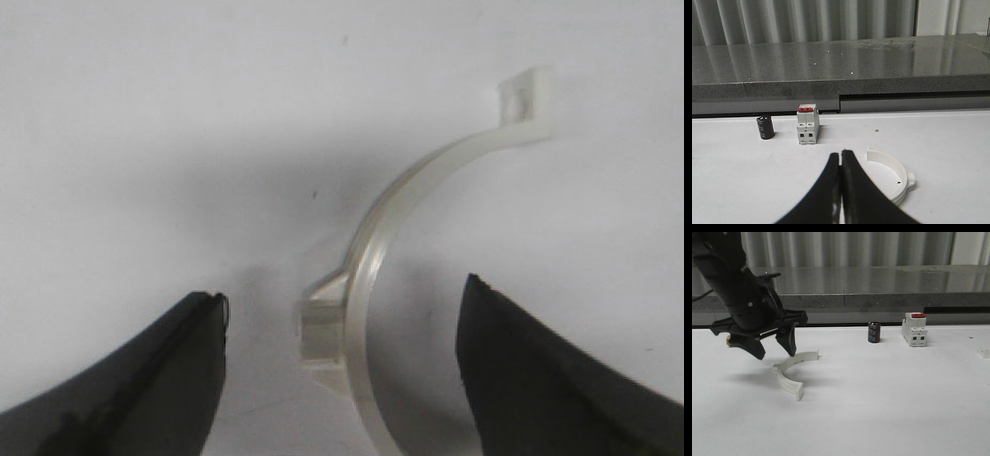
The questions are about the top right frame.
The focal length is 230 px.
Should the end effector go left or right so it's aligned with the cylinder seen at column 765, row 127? Left
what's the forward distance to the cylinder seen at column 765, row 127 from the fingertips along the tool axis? About 34.4 cm
